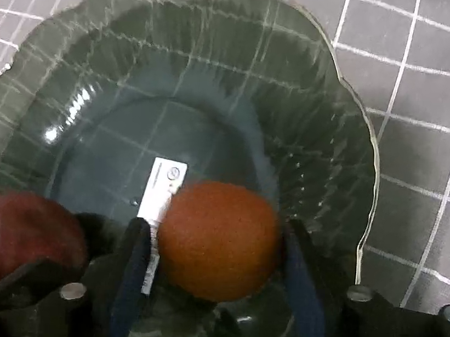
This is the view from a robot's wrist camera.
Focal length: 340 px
Depth-wise, the small orange at (217, 230) or the dark red apple at (13, 230): which comes first? small orange
Can you tell whether the small orange at (217, 230) is broader than 0.09 meters? True or false? False
What distance is there between the dark red apple at (13, 230) and the small orange at (217, 230), in metres? Digits only. 0.107
